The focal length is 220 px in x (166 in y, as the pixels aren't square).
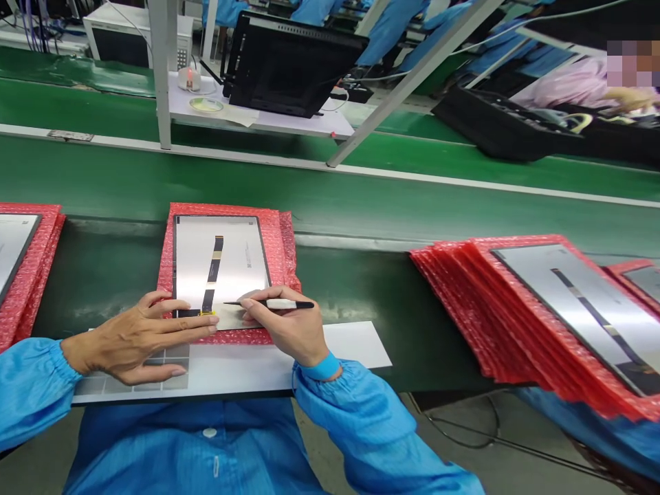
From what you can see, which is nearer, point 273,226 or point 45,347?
point 45,347

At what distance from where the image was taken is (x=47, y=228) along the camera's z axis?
172mm

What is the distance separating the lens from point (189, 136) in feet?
2.13

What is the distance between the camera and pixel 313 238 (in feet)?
1.65

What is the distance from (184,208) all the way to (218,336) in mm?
269

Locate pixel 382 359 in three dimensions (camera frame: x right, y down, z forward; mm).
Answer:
(73, 238, 445)

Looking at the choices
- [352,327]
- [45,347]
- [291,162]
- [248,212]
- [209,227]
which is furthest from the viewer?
[291,162]

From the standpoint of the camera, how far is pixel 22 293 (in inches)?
5.08

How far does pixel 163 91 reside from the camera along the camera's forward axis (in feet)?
1.04

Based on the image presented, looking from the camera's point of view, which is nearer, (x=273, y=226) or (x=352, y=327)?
(x=273, y=226)

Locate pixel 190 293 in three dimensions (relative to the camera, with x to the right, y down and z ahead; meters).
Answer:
(-0.180, 0.091, 0.268)

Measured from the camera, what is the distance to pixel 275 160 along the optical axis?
0.61 m

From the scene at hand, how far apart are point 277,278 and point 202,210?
199 mm

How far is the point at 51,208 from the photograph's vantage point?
0.18 metres

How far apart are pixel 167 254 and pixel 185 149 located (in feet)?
1.38

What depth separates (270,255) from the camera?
0.37 metres

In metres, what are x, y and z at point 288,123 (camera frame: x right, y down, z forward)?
(-0.087, -0.403, 0.550)

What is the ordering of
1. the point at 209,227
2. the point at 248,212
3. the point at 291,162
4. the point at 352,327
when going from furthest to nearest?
the point at 291,162 → the point at 352,327 → the point at 248,212 → the point at 209,227

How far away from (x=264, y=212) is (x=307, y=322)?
0.823 feet

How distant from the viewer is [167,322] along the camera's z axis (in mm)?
217

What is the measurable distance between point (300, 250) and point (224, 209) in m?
0.20

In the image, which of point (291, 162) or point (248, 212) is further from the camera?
point (291, 162)

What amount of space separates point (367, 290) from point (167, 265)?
41.6 centimetres
